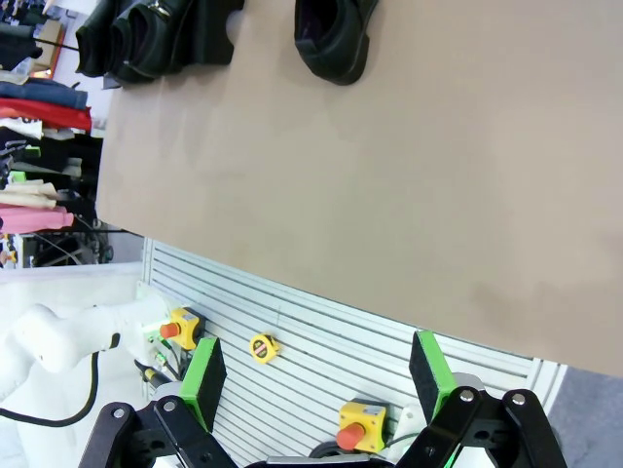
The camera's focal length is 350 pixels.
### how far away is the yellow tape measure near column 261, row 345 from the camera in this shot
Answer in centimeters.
Roughly 70.2 centimetres.

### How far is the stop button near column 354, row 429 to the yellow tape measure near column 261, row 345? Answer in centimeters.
26.9 centimetres

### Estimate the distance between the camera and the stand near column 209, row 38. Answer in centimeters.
Around 51.6 centimetres.

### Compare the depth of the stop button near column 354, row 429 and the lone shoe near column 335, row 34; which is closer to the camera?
The lone shoe is nearer.

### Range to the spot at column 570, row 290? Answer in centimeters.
Close to 30.6 centimetres.

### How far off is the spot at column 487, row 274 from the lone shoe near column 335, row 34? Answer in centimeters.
roughly 32.9 centimetres

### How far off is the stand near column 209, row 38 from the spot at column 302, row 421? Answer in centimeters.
roughly 75.8 centimetres

